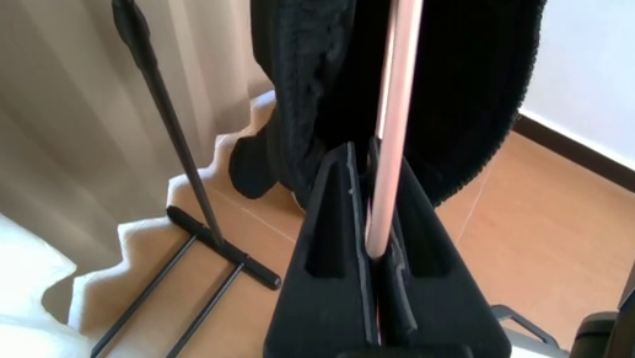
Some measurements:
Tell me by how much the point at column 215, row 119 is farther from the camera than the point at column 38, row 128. 0.49 metres.
